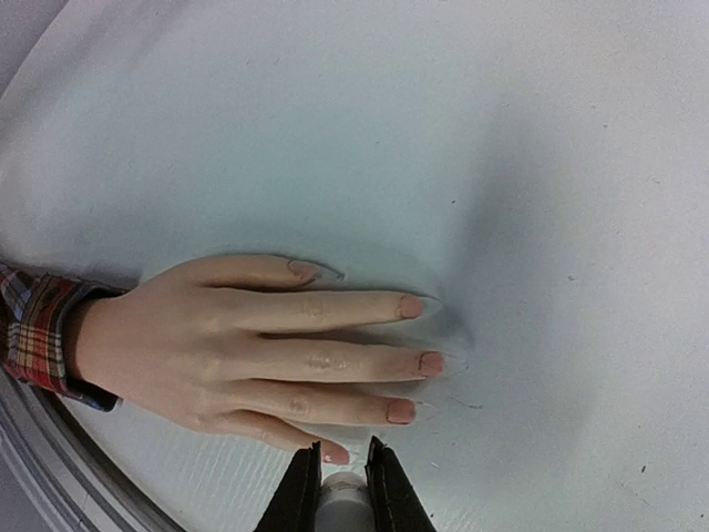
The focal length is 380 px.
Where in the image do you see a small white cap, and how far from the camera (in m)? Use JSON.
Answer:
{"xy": [345, 499], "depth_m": 0.074}

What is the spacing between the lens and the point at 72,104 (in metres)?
0.295

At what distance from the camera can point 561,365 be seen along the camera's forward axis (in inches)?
5.87

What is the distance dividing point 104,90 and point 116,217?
0.152 m

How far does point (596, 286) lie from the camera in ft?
0.498

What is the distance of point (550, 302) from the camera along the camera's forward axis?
0.157 m

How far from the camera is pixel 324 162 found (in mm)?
201

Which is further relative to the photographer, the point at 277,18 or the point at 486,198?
the point at 277,18

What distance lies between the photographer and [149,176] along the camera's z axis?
234 mm

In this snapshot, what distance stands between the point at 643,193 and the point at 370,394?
0.170m

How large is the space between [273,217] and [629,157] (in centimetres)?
19.7

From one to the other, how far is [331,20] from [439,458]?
271mm

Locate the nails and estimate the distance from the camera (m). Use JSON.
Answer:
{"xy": [431, 361], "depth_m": 0.149}

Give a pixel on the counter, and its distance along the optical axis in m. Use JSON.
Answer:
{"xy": [532, 166], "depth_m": 0.172}

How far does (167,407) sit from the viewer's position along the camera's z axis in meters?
0.157

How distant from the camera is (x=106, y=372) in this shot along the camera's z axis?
0.163 metres

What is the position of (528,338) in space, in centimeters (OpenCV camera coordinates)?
(8.1, 3.2, 15.6)

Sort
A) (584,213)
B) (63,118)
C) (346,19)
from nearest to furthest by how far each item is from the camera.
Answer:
1. (584,213)
2. (346,19)
3. (63,118)

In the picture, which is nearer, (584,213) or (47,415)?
(584,213)

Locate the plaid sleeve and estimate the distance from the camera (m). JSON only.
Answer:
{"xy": [32, 327], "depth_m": 0.164}

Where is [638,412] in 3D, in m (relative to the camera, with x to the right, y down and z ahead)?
(0.136, 0.068, 0.133)
